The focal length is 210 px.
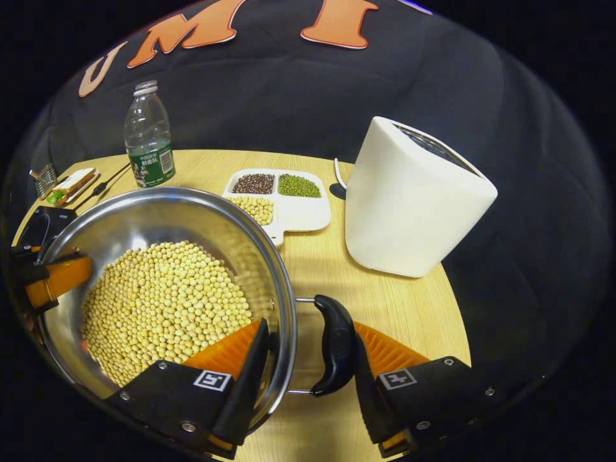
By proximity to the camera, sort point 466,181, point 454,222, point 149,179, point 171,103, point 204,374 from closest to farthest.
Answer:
point 204,374 → point 466,181 → point 454,222 → point 149,179 → point 171,103

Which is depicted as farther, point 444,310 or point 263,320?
point 444,310

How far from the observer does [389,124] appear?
0.688 ft

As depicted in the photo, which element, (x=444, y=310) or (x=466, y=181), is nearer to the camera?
(x=466, y=181)

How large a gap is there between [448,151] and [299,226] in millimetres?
241

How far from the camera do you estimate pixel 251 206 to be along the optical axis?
268 mm

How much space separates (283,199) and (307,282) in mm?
147

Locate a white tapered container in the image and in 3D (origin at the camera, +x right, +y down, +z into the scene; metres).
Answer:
(413,196), at (0.089, -0.034, 0.154)

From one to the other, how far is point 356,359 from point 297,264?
0.141m

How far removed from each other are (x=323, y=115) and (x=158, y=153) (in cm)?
41.2

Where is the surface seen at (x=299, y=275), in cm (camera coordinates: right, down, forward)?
(-0.9, 5.3, 21.1)

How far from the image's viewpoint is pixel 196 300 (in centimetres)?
16.3

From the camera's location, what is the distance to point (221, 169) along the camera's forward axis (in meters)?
0.372

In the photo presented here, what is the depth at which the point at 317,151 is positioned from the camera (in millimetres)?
525

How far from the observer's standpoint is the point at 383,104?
409mm

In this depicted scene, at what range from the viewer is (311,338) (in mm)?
160

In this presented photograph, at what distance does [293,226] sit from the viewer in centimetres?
25.4

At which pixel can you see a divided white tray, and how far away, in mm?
(282, 205), 281 mm

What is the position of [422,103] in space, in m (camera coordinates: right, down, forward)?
(0.307, -0.386, 0.382)
